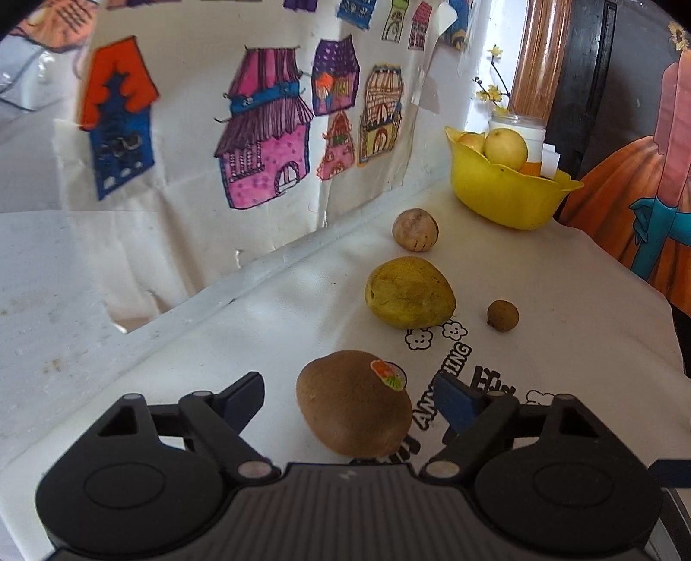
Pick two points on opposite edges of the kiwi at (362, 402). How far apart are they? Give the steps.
Actual size: about 5.5 cm
Opposite edges: (303, 416), (407, 393)
Apparent size = sqrt((407 - 303)^2 + (416 - 393)^2) = 107 px
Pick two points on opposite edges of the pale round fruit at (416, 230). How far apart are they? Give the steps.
Actual size: about 4.9 cm
Opposite edges: (392, 230), (438, 230)
Apparent size = 438 - 392 = 46 px
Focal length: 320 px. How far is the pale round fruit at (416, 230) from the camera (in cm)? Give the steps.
Depth = focal length * actual size / apparent size = 320 * 4.9 / 46 = 34.1 cm
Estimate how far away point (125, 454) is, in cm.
5.6
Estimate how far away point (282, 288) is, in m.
0.26
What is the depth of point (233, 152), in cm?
17.7
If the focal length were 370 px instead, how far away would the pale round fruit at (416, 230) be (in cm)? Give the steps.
Depth = focal length * actual size / apparent size = 370 * 4.9 / 46 = 39.4 cm
